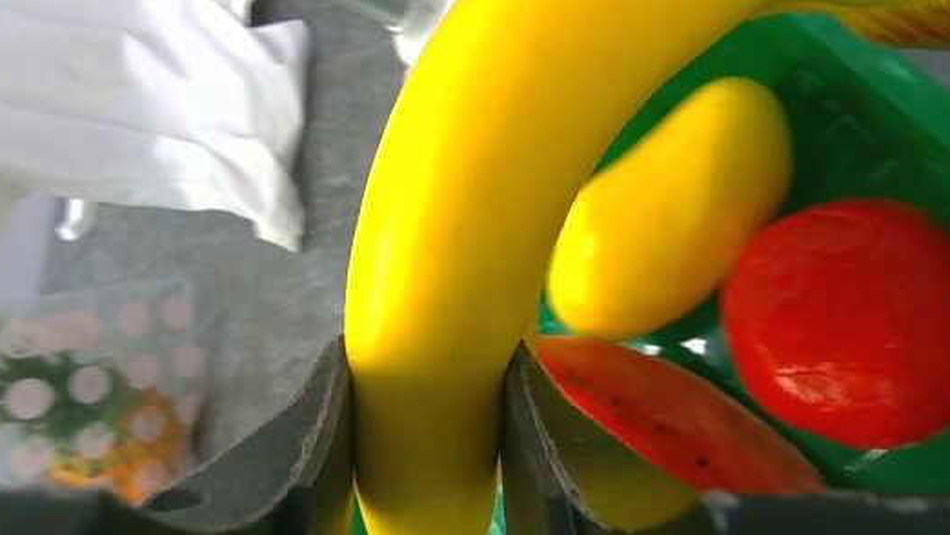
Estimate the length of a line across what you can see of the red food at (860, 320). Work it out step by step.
Actual span: about 7.5 cm
Opposite edges: (822, 206), (902, 444)
Span in the image = sqrt((902 - 822)^2 + (444 - 206)^2) = 251 px
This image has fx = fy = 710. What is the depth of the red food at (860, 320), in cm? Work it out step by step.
Depth = focal length * actual span / span in the image = 710 * 7.5 / 251 = 21.2 cm
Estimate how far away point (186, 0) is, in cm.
57.5
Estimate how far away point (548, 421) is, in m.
0.101
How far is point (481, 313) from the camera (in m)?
0.113
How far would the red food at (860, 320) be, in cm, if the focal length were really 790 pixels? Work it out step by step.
Depth = focal length * actual span / span in the image = 790 * 7.5 / 251 = 23.6 cm
